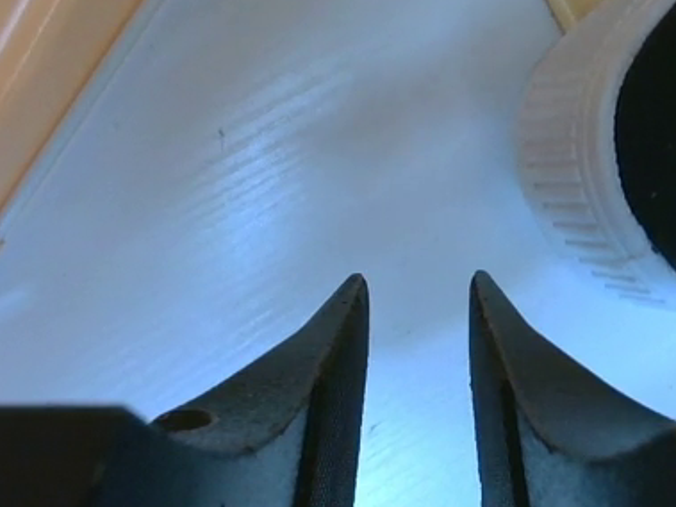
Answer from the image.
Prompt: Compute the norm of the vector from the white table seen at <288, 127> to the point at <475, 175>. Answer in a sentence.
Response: As the crow flies, the white table seen at <288, 127> to the point at <475, 175> is 5.2 cm.

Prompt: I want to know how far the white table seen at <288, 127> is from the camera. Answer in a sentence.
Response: The depth of the white table seen at <288, 127> is 18.5 cm.

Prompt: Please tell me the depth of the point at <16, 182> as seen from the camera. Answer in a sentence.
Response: The depth at the point at <16, 182> is 17.8 cm.

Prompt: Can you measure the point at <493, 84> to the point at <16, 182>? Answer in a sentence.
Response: The straight-line distance between the point at <493, 84> and the point at <16, 182> is 12.3 cm.

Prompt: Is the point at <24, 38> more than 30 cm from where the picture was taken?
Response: No.

